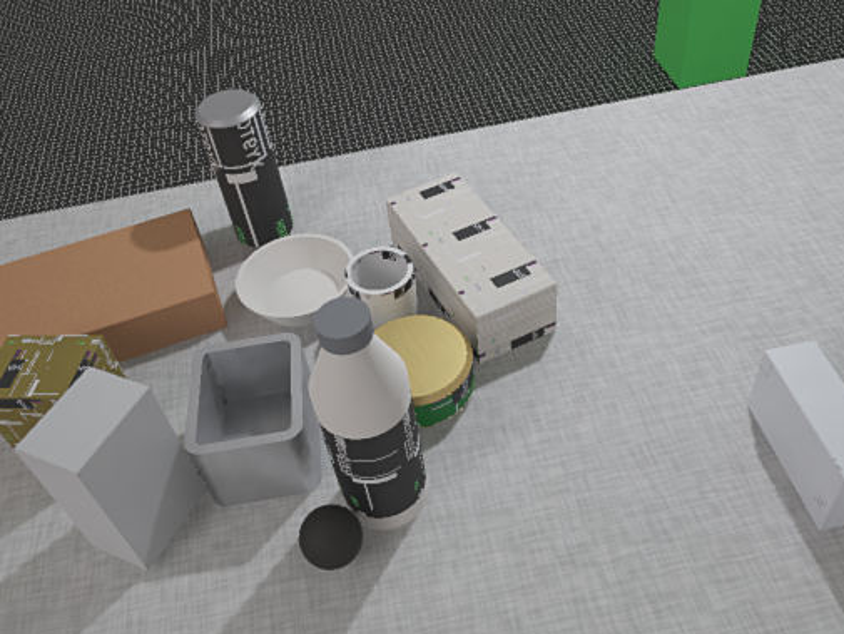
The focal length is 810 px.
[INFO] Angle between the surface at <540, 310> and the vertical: 0°
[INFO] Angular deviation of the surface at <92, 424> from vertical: 90°
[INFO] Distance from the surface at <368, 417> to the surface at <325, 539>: 9.5 cm
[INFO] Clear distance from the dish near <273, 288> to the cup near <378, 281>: 0.7 cm
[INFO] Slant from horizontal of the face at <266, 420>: 0°
